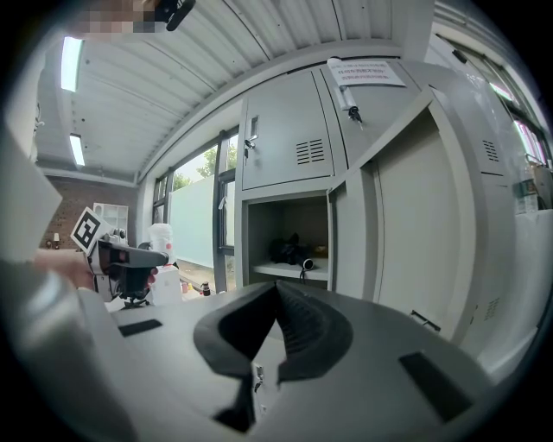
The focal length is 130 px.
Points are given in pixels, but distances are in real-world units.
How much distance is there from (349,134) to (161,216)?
12.213 ft

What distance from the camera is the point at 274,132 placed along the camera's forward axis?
1.127 ft

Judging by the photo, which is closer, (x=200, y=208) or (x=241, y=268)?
(x=241, y=268)

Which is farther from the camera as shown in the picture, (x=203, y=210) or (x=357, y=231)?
(x=203, y=210)

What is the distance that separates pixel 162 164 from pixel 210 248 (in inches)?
89.49

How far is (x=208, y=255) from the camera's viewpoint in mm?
1508

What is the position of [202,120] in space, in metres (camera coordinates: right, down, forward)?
(-0.957, -1.289, 1.329)

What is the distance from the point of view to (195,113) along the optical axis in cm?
123.9

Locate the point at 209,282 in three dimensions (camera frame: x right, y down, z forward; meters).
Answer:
(-0.900, 0.869, 1.555)

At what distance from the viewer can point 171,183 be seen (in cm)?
234.3

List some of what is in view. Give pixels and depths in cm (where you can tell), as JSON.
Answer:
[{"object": "umbrella", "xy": [291, 250], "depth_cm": 41.9}, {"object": "open door", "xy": [414, 224]}]

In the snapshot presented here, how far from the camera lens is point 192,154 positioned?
6.267 feet

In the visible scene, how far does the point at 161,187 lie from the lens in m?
2.689

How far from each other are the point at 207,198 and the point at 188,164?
3.535 feet

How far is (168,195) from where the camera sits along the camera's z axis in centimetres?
229.3

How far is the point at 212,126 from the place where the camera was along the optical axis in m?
1.391

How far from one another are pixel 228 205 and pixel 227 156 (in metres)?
0.668

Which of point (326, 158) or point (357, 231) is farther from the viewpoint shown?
point (326, 158)
